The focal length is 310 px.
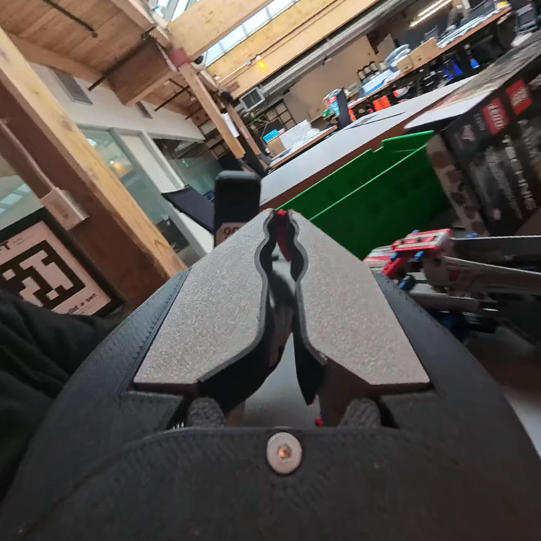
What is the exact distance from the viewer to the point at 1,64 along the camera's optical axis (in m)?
0.85

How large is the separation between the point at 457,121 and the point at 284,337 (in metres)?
0.25

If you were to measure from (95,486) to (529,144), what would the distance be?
42.7cm

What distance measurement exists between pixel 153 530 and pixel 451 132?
33.1 cm

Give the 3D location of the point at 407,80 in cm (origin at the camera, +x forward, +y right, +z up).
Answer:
(327.8, 159.0, 221.2)

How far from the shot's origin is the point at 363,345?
7.4 cm

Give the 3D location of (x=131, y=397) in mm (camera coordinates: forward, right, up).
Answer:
(65, -28, -25)

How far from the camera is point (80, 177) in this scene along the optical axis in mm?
938

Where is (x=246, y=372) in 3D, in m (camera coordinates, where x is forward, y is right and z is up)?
(0.073, -0.005, -0.023)

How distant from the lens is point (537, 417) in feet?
0.60

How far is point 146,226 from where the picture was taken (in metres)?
1.11

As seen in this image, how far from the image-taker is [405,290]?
24.6 cm

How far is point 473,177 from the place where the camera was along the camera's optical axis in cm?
28.0

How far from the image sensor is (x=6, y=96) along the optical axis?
856 millimetres

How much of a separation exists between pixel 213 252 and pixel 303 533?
77 mm

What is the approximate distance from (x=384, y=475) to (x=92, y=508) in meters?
0.04

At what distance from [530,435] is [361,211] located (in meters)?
0.30

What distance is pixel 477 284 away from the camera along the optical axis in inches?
7.71
